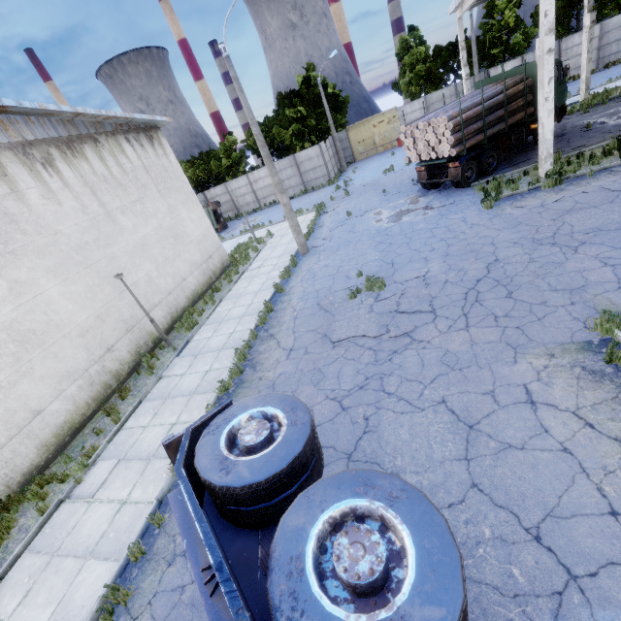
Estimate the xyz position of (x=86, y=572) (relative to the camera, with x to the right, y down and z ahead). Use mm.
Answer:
(-4038, 4738, 5605)

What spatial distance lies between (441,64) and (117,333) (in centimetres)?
4024

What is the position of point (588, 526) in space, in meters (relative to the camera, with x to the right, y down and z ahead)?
(3.37, 2.61, 3.76)

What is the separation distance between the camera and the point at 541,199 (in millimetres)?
11461

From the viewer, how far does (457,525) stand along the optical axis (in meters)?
4.23

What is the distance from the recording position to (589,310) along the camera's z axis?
6438 mm

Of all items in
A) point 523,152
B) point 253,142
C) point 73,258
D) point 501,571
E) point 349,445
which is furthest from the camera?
point 253,142

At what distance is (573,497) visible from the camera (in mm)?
4035

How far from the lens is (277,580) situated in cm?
201

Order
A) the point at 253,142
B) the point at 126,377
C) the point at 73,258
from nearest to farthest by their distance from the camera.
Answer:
the point at 73,258
the point at 126,377
the point at 253,142

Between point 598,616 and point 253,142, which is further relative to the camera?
point 253,142

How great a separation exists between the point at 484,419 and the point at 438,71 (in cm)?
4176

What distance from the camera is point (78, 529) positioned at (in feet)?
21.4

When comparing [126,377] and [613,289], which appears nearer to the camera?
[613,289]

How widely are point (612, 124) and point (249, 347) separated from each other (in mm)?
20701

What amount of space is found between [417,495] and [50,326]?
1131cm

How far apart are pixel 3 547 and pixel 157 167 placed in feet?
48.4

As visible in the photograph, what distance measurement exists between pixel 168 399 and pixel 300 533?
27.5ft

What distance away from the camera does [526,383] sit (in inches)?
220

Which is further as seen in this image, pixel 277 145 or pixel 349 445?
pixel 277 145

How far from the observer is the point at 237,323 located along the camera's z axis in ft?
39.6

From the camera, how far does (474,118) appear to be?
46.4 feet

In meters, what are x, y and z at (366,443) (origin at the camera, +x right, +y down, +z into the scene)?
(1.03, 2.47, 5.75)
